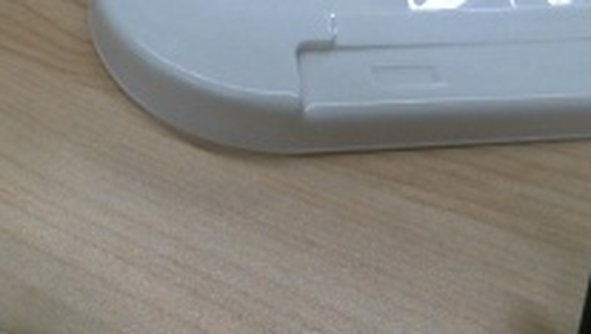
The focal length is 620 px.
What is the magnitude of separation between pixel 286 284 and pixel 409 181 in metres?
0.031

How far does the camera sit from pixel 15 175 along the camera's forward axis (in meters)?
0.109

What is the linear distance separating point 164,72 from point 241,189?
0.025m

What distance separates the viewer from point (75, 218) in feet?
0.346

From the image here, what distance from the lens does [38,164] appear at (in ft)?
0.363

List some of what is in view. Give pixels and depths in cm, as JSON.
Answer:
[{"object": "white lid", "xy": [486, 67], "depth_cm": 11.9}]

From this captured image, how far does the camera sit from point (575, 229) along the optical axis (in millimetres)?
113

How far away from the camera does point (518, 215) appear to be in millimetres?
114

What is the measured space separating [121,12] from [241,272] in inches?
2.10

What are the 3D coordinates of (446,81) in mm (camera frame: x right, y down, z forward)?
(27, -15, 117)

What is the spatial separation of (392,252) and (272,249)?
0.020m

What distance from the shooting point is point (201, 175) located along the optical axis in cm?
11.2

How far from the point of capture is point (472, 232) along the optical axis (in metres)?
0.111

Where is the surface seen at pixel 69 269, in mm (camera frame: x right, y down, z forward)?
(-38, 17, 100)

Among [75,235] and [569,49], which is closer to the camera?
[75,235]

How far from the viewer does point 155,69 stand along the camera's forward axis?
0.111 m
